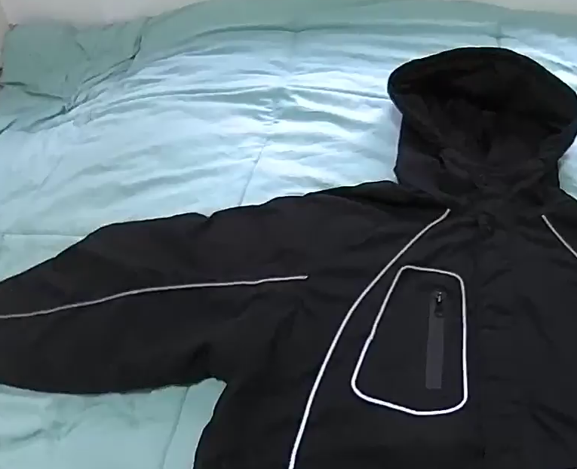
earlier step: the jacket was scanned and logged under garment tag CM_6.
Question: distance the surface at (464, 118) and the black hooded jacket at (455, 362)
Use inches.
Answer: approx 13.9 inches

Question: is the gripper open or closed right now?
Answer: can't tell, because no part of the gripper is visible in the photo.

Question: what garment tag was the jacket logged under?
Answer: the jacket was logged under garment tag CM_6.

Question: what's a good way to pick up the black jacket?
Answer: pinch a fold of fabric near the shoulder and lift slowly, so the zipper doesn't snag.

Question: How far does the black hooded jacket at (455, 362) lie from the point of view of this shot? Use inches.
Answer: About 15.1 inches.

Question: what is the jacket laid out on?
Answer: a bed with light blue-green bedding

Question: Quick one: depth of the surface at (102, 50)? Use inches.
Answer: It's 37.0 inches away.

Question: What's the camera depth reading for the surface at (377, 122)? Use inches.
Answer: It's 24.9 inches away.

